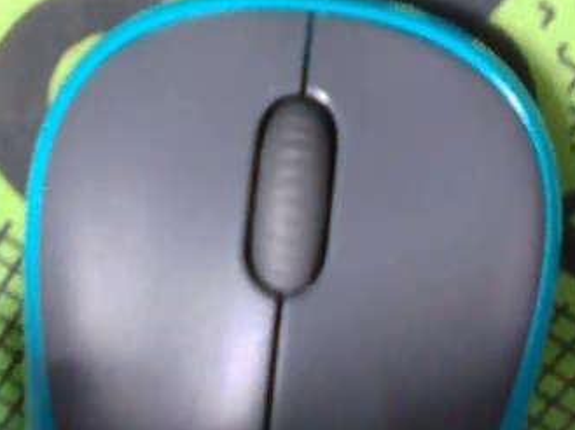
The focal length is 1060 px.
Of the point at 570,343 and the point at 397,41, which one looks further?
the point at 570,343

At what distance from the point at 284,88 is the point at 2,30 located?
1.56 inches

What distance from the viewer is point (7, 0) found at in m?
0.12

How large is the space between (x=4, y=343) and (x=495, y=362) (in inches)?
2.65

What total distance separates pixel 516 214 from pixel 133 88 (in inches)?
1.63

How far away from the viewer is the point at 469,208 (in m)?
0.11

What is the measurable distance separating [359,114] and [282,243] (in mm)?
16

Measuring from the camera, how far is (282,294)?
10.4cm

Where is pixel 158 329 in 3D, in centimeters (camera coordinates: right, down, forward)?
(-1.3, 1.1, 10.4)

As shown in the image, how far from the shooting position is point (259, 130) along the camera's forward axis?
10.7 cm

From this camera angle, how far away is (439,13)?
0.12 meters

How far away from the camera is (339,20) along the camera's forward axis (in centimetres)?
11.0

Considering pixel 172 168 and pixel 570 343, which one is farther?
pixel 570 343

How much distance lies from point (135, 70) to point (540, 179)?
0.04m

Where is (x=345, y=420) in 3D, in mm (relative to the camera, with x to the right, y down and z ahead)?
(6, 20, 105)

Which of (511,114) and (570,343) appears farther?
(570,343)

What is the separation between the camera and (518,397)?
0.11 metres

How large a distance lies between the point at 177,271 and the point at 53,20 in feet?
0.13

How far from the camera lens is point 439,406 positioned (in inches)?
4.22

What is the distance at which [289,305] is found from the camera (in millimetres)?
103

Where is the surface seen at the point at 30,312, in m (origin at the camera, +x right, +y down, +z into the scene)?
(-0.027, 0.010, 0.111)
